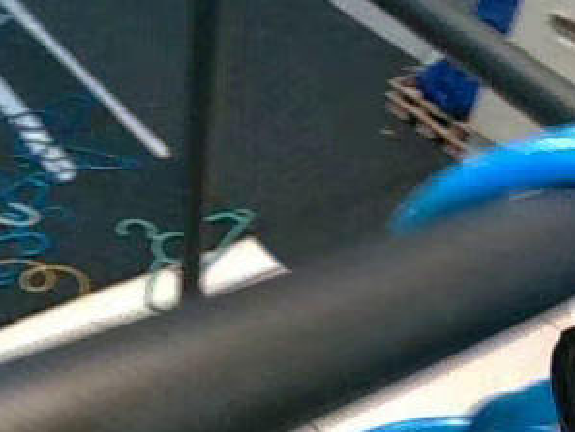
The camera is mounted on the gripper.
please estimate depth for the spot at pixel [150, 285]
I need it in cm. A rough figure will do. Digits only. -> 121
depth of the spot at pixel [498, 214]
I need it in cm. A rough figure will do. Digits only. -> 10
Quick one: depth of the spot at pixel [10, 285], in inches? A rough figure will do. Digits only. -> 46
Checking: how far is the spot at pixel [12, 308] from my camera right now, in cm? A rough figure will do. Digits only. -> 113
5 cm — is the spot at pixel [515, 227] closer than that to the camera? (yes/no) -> no
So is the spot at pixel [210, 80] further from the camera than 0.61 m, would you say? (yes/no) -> no
